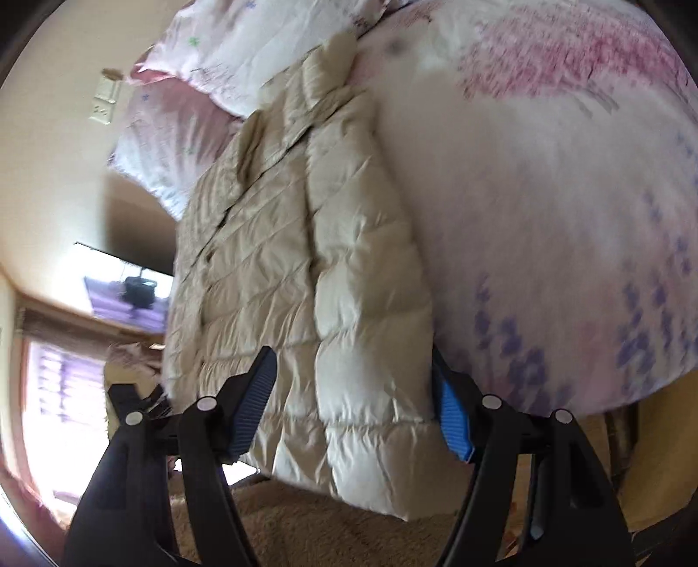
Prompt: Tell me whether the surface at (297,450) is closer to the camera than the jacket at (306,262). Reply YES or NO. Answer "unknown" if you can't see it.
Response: YES.

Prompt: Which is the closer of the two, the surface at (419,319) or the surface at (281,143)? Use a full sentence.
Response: From the camera's viewpoint, the closer of the surface at (419,319) and the surface at (281,143) is the surface at (419,319).

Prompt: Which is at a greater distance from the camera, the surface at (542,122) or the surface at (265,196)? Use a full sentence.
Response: Between the surface at (542,122) and the surface at (265,196), the one lying at greater depth is the surface at (265,196).

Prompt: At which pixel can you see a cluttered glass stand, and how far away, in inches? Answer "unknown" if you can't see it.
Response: unknown

